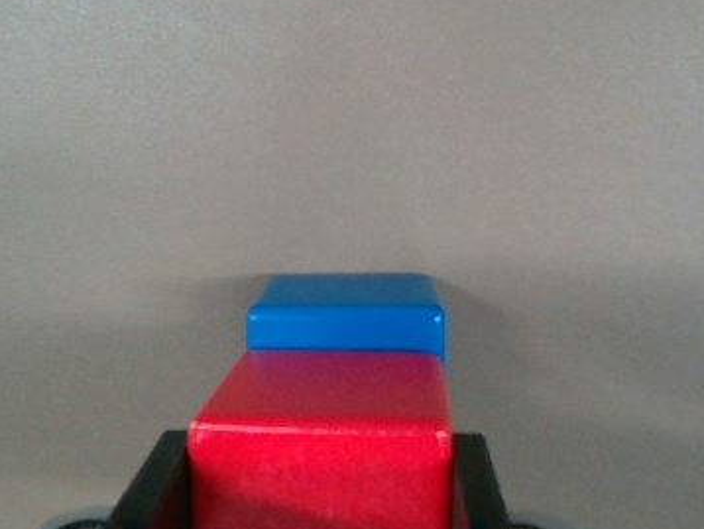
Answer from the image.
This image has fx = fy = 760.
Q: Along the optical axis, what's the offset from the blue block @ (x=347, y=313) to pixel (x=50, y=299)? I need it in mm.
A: 47 mm
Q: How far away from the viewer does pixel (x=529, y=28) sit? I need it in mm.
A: 222 mm
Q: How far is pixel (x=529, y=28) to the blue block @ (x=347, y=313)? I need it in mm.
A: 104 mm
